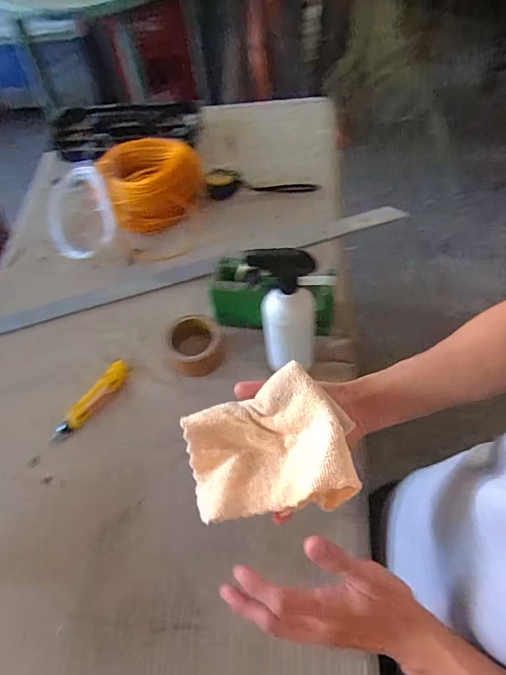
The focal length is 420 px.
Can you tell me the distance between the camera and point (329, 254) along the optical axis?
864mm

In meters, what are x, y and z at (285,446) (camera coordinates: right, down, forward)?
(0.029, 0.098, 0.367)

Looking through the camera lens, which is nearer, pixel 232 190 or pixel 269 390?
pixel 269 390

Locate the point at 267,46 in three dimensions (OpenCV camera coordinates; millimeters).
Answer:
(72, -1499, 2432)

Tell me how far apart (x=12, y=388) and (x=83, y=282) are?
0.833 ft

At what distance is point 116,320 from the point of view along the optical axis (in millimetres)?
786

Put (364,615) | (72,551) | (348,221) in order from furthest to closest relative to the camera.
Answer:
(348,221), (72,551), (364,615)

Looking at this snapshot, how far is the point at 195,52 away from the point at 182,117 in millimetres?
1668

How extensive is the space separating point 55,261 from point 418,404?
0.769 metres

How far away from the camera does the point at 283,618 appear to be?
294 mm

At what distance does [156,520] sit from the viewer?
574mm

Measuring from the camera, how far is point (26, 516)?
0.587 metres

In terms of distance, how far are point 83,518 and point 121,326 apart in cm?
34.5

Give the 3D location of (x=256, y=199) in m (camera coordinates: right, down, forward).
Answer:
(0.007, -0.290, 0.954)

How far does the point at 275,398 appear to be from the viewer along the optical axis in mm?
380

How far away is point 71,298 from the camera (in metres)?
0.829

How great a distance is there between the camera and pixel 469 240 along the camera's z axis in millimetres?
1004

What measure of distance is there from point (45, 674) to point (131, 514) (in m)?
0.213

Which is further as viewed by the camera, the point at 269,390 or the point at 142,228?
the point at 142,228

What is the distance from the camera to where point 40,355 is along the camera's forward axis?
741 millimetres

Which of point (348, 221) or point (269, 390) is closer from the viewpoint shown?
point (269, 390)

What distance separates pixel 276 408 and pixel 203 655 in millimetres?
346

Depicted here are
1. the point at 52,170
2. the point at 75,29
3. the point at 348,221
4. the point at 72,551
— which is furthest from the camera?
the point at 75,29
